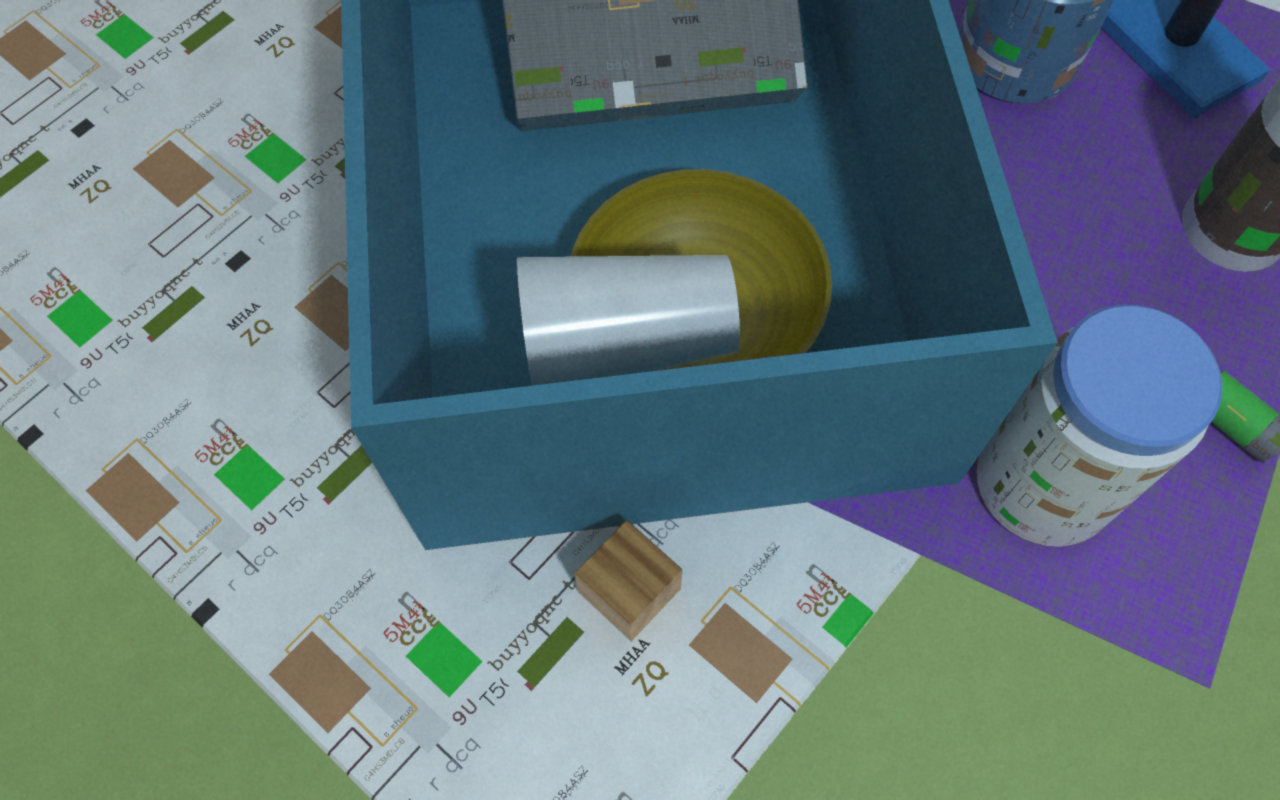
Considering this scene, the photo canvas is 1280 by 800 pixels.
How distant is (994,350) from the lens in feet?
1.583

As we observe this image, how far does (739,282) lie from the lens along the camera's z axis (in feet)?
2.250

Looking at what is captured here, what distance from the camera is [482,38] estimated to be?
773mm

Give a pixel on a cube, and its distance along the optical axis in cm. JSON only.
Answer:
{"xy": [629, 580], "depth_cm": 57.7}

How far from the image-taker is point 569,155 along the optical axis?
731 mm

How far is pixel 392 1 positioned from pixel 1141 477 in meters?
0.503

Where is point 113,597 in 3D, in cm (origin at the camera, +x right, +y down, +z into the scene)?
(-68.6, 25.8, 148.0)

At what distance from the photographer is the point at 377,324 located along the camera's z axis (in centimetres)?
50.8

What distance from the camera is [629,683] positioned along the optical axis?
0.594m

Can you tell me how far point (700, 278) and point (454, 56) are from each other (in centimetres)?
30.1

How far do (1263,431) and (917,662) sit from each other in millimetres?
871

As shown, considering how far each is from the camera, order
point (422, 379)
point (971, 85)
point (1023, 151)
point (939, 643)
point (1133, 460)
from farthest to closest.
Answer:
1. point (939, 643)
2. point (1023, 151)
3. point (422, 379)
4. point (971, 85)
5. point (1133, 460)

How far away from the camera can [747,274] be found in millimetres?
688

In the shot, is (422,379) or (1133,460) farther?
(422,379)

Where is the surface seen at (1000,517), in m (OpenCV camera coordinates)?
(0.196, 0.064, 0.617)

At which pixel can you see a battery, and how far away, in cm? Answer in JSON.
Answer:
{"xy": [1248, 420], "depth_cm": 62.7}

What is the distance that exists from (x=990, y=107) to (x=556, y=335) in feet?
1.206

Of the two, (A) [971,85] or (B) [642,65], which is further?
(B) [642,65]

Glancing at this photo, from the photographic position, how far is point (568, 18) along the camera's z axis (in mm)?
701
